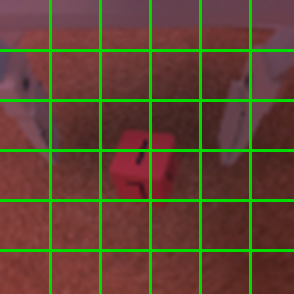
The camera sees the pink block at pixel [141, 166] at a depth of 22.6 cm.
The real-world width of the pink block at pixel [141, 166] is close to 3.7 cm.
